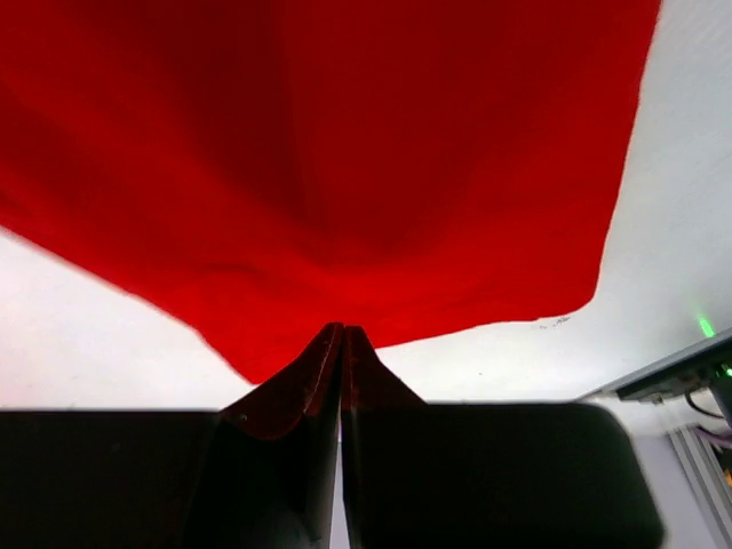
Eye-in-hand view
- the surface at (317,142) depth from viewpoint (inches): 4.6
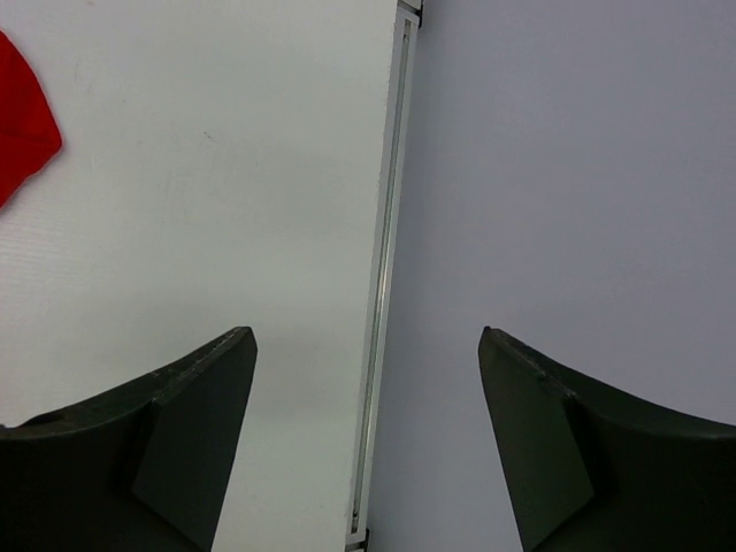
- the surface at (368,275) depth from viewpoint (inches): 18.4
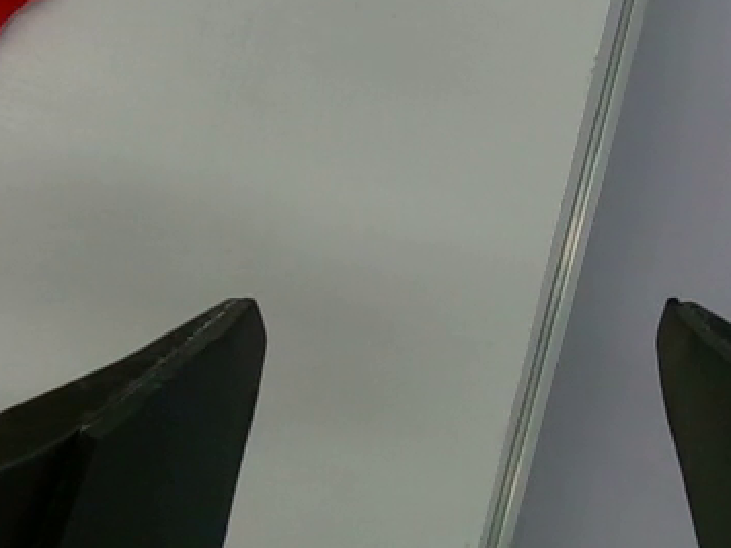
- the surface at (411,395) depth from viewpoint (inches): 17.7
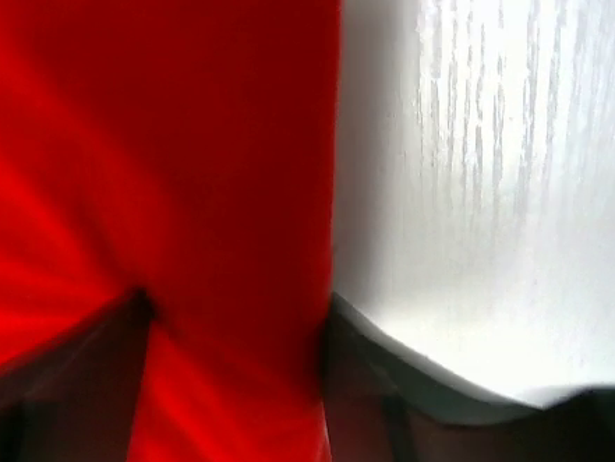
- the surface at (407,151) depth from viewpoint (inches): 4.9
